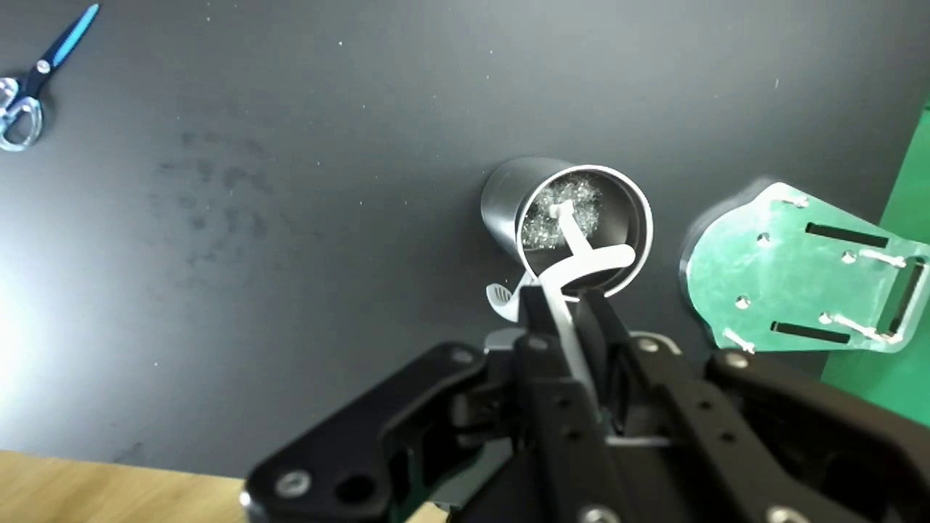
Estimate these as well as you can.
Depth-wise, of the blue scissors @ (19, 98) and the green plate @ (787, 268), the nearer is the blue scissors.
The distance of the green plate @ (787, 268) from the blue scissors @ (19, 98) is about 30.7in.
